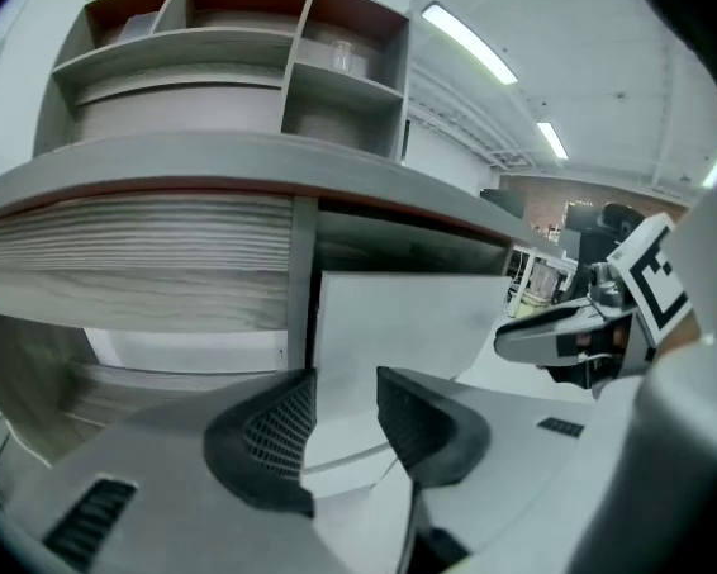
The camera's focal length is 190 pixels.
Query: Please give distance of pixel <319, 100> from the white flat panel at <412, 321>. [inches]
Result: 20.8 in
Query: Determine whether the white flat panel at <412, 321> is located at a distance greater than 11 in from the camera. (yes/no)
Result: No
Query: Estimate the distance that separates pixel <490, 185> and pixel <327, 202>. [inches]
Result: 231.9 in
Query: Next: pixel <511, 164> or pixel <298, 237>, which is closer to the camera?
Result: Pixel <298, 237>
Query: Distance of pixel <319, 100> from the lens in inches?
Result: 13.2 in
